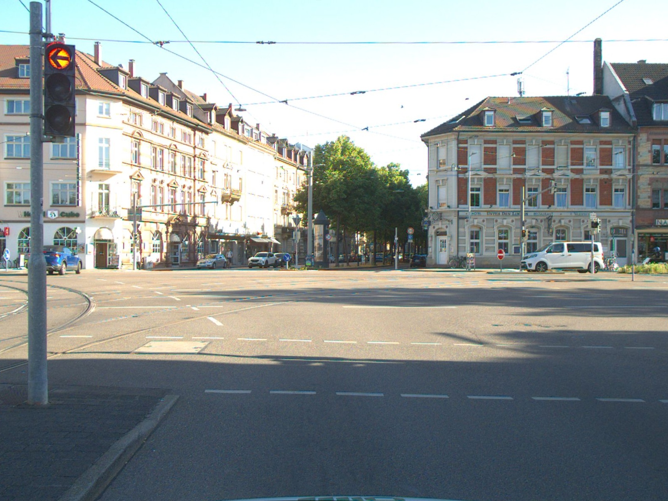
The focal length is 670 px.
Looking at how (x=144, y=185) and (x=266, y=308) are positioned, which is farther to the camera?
(x=144, y=185)

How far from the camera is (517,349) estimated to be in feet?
34.0

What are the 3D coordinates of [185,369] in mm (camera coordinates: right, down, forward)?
(-1748, 1338, 7896)

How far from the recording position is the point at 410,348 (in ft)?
33.5

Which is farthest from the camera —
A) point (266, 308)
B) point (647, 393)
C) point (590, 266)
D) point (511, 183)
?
point (511, 183)

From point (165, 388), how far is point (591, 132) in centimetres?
5729

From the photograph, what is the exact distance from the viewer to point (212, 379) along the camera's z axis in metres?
7.56

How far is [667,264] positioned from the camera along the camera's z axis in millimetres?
40506

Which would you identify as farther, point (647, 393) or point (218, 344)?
point (218, 344)

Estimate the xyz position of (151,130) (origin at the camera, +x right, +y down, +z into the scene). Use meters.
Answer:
(-17.42, -10.97, 63.98)

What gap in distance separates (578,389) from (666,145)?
58.7 m

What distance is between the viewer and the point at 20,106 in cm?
5697

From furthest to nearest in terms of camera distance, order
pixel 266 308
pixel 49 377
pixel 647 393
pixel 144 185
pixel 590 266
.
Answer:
pixel 144 185 > pixel 590 266 > pixel 266 308 > pixel 647 393 > pixel 49 377

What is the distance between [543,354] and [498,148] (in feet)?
166

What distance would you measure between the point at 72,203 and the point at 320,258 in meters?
23.0

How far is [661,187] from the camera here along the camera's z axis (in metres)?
59.1

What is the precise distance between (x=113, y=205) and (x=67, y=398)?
54.2m

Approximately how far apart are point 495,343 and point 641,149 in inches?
2148

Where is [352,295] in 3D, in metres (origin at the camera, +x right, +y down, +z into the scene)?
(0.55, 1.28, 19.91)

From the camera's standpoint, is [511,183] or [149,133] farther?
[149,133]

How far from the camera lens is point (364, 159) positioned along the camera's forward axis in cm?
6994

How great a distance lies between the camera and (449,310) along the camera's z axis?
1625 cm

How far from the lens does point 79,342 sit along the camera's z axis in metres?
9.90
